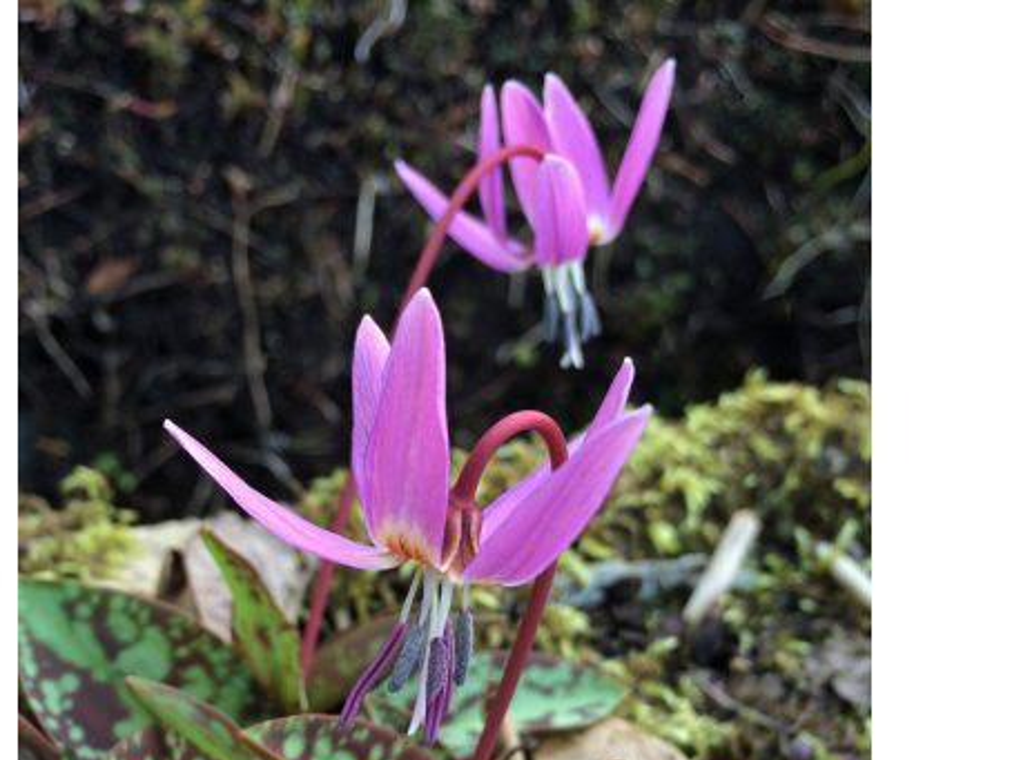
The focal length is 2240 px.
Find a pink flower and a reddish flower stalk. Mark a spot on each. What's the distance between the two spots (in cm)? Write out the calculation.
Pink flower: pixel (438, 509), depth ~ 28.0 cm
Reddish flower stalk: pixel (511, 660), depth ~ 30.3 cm
Gap across the image ~ 2.2 cm
Depth gap = 30.3 - 28.0 = 2.3 cm
Distance = sqrt(gap across the image**2 + depth gap**2) = sqrt(2.2**2 + 2.3**2) = 3.2 cm
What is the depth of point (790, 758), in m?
0.429
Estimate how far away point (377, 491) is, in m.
0.283
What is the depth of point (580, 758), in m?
0.400
